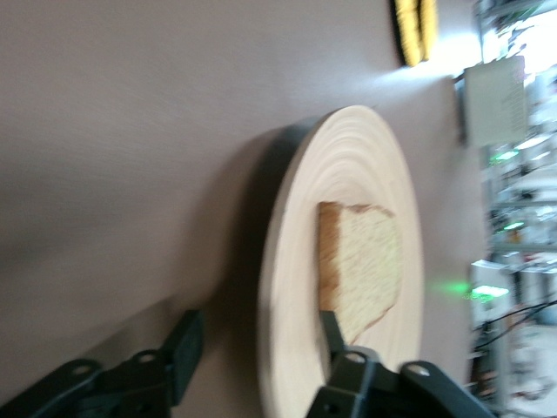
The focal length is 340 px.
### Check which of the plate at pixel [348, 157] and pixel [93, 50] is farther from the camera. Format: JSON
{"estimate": "plate at pixel [348, 157]"}

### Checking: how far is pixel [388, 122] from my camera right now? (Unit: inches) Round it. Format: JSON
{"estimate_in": 18}

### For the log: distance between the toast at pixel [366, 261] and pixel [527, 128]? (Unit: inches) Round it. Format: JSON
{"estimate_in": 37}

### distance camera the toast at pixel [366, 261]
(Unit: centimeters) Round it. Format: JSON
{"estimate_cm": 30}

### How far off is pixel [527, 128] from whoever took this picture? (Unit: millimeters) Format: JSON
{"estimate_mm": 942}

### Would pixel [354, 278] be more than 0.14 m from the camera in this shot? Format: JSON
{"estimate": true}

